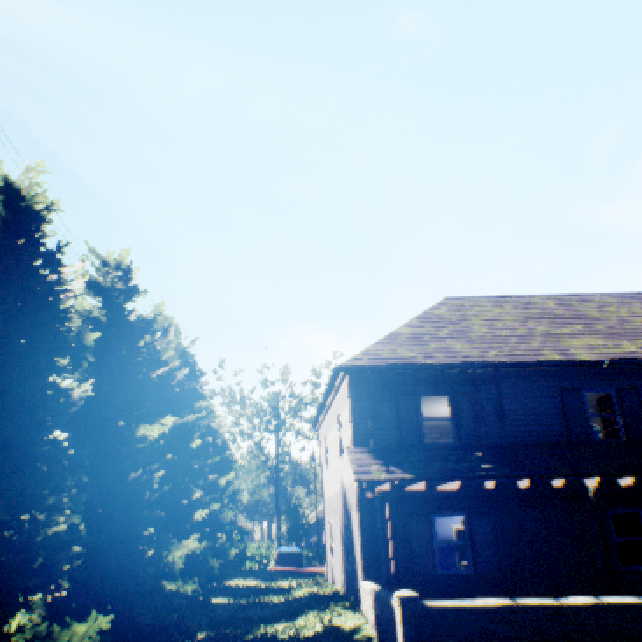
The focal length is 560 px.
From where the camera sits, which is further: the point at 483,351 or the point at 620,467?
the point at 483,351

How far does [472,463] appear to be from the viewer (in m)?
16.2

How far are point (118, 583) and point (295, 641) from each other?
233 inches

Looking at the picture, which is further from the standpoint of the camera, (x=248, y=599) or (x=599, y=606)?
(x=248, y=599)

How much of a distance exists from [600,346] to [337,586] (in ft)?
41.3

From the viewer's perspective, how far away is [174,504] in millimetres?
16779

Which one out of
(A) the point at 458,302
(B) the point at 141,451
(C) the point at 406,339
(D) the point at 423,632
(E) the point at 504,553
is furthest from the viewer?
(A) the point at 458,302

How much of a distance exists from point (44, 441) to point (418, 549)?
1184cm

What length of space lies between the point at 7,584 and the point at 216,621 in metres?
14.5

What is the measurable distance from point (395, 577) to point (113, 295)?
371 inches

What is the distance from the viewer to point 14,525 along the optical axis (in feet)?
23.4

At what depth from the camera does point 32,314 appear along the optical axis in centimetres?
790

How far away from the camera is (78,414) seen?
12.0 meters

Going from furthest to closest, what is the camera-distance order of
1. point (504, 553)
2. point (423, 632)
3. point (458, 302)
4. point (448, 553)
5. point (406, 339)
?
point (458, 302) → point (448, 553) → point (406, 339) → point (504, 553) → point (423, 632)

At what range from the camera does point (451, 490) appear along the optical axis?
13603mm

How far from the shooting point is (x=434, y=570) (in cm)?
1584

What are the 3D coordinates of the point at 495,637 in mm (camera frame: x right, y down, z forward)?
(3221, 5978, 10835)

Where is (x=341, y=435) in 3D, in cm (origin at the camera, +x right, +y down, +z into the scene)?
(62, 403, 1957)

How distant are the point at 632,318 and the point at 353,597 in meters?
14.3

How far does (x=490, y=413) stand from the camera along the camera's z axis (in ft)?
57.9

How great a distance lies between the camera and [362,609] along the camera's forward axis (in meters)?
15.3

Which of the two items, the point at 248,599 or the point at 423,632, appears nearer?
the point at 423,632

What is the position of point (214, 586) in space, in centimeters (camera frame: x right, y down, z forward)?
(-529, 1315, 2687)
